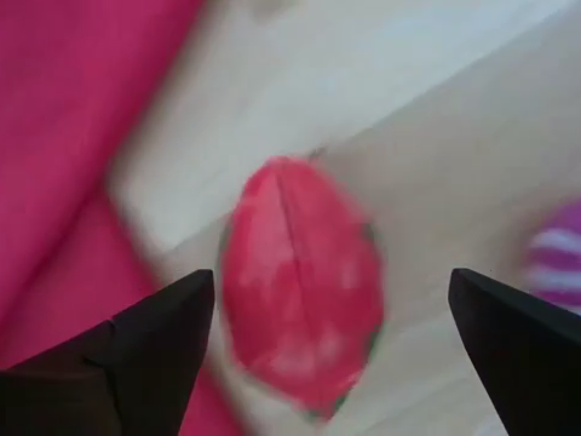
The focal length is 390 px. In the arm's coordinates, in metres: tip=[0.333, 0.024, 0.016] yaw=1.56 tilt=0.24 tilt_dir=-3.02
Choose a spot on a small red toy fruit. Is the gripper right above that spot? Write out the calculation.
Small red toy fruit: at (299, 285)
Where the gripper would land: (335, 290)
Error right in the picture: about -0.010 m
Error up in the picture: about 0.004 m
Picture right, in the arm's axes = (cos(yaw), sin(yaw)) = (cos(1.56), sin(1.56)) = (0.011, 1.000)
Picture up, in the arm's axes = (-sin(yaw), cos(yaw)) = (-1.000, 0.011)
Move = error right * picture right + error up * picture up = -0.010 * (0.011, 1.000) + 0.004 * (-1.000, 0.011) = (-0.004, -0.010) m
Goal = tip + move = (0.333, 0.024) + (-0.004, -0.010) = (0.329, 0.014) m
Length of the move = sqrt((-0.004)^2 + (-0.010)^2) = 0.011 m
Lined up (within 0.02 m)? 0.011 < 0.02, so yes
